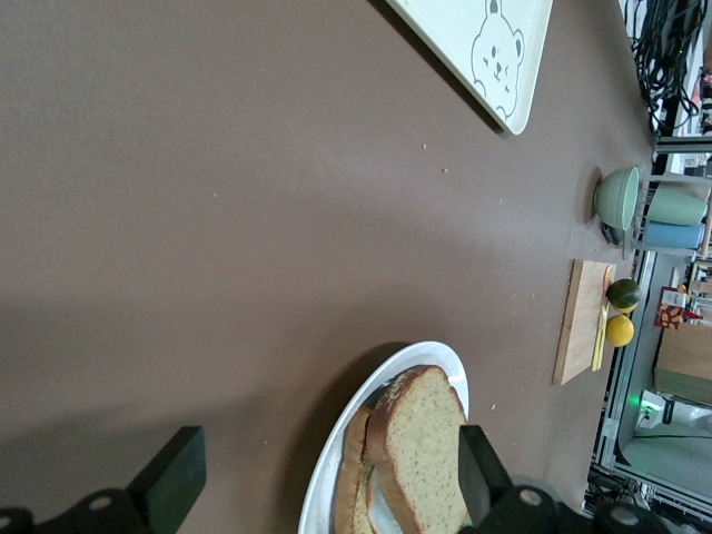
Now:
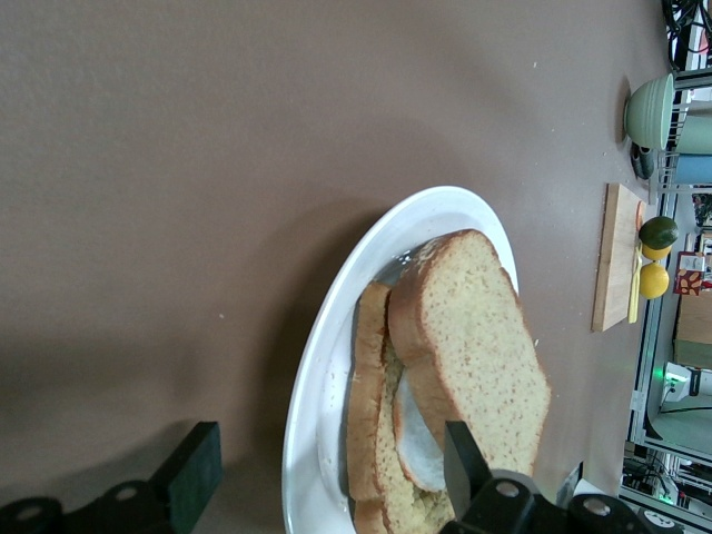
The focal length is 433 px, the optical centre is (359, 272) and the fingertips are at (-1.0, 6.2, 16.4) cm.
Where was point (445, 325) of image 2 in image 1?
[402, 443]
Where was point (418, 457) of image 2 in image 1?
[382, 519]
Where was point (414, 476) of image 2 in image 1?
[379, 531]
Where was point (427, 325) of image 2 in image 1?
[390, 446]
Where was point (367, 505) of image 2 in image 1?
out of view
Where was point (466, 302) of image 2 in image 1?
[420, 419]
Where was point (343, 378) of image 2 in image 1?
[335, 466]
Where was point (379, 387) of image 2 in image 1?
[359, 476]
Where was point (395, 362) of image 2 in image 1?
[370, 460]
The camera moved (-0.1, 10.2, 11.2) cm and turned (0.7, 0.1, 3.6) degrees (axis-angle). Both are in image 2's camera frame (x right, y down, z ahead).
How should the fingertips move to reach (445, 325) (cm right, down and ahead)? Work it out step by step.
Same point in image 1: (402, 443)
Lens distortion: small
Without the rotation = (402, 443) rotated by (-0.7, -0.1, -3.6) degrees = (412, 446)
Disparity in y = 446 - 325 = 121 px
Pixels from centre = 446 - 272 = 174 px
Depth = (focal length * move down - pixels from centre * move ahead) / disparity = (433 * 10.2 - 174 * 11.2) / 121 = (4416.6 - 1948.8) / 121 = 2467.8 / 121 = 20.4 cm
Right of the camera = (x - centre x) * depth / focal length = (445 - 359) * 20.4 / 433 = 4.1 cm
Down from the camera = (y - centre y) * depth / focal length = (325 - 272) * 20.4 / 433 = 2.5 cm
Offset = (right, down, depth) - fingertips = (4.1, 2.5, 20.4) - (-1.0, 6.2, 16.4) = (5.1, -3.7, 4.0) cm
Between the fingers? no
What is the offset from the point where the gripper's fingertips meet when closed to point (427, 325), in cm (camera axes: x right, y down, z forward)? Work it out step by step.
Same point in image 1: (390, 446)
Lens distortion: small
Without the rotation = (390, 446) rotated by (-0.7, -0.1, -3.6) degrees = (400, 450)
Disparity in y = 450 - 325 = 125 px
Pixels from centre = 450 - 272 = 178 px
Depth = (focal length * move down - pixels from centre * move ahead) / disparity = (433 * 10.2 - 178 * 11.2) / 125 = (4416.6 - 1993.6) / 125 = 2423 / 125 = 19.4 cm
Right of the camera = (x - centre x) * depth / focal length = (427 - 359) * 19.4 / 433 = 3.0 cm
Down from the camera = (y - centre y) * depth / focal length = (325 - 272) * 19.4 / 433 = 2.4 cm
Offset = (right, down, depth) - fingertips = (3.0, 2.4, 19.4) - (-1.0, 6.2, 16.4) = (4.0, -3.8, 3.0) cm
Between the fingers? no
